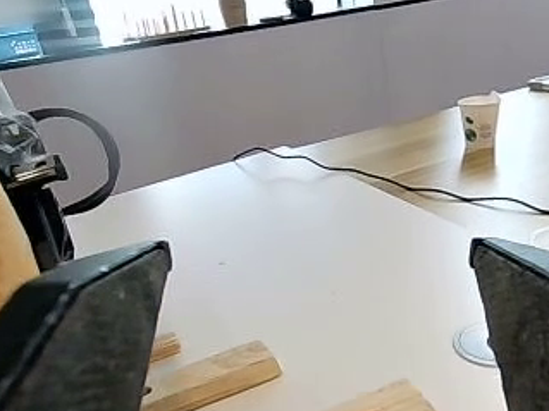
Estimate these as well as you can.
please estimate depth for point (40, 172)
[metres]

0.314

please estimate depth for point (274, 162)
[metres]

1.024

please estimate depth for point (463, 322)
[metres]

0.446

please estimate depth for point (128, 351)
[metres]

0.084

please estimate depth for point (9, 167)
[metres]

0.309

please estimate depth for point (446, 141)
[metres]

0.997

